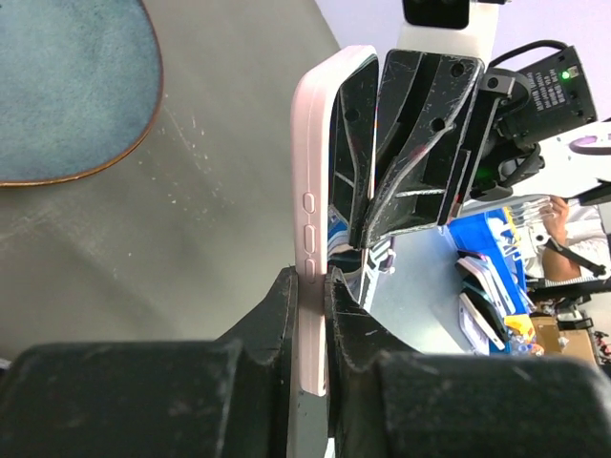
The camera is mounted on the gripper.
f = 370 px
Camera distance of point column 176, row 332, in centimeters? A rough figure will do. 25 centimeters from the camera.
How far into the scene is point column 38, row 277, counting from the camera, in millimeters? The camera is 198 millimeters from point column 38, row 277.
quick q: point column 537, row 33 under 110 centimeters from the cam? Yes.
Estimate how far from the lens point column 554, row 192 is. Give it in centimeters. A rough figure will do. It's roughly 44 centimeters from the lens.
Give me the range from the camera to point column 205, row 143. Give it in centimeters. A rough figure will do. It's about 32 centimeters away.
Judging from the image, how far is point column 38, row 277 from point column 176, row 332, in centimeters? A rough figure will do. Estimated: 9 centimeters.
